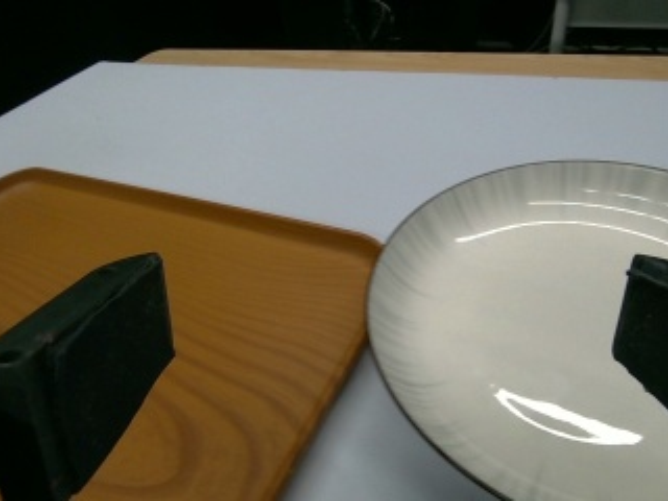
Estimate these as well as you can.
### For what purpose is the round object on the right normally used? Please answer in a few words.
Serving or holding food

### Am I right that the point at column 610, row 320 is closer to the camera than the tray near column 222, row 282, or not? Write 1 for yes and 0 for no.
1

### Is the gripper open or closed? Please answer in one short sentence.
The gripper is open.

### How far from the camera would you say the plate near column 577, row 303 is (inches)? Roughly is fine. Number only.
8

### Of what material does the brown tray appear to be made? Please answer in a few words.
Wood, or a wood-grain material

